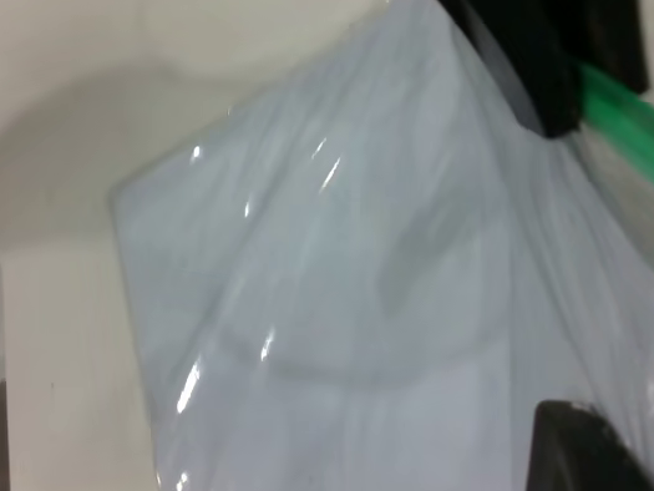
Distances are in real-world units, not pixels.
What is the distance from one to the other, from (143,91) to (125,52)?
44 millimetres

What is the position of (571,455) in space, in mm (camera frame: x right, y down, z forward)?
(33, 29, 105)

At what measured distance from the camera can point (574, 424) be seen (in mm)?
114

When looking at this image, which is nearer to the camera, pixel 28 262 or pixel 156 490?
pixel 156 490

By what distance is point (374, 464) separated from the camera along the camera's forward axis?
25.0cm

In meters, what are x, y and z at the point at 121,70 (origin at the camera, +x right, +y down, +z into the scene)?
(-0.123, -0.105, 0.451)

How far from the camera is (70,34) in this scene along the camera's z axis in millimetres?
501

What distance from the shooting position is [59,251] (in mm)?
396

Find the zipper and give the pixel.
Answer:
(644, 136)

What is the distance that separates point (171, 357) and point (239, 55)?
0.560ft

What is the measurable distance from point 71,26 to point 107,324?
0.25m

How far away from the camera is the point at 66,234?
40.0cm

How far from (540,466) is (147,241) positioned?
0.914ft

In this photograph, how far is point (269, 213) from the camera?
328mm

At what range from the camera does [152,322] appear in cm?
34.0

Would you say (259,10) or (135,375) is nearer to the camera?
(135,375)

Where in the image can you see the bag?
(345, 290)

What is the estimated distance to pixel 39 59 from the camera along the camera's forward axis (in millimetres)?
505

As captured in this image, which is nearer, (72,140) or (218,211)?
(218,211)
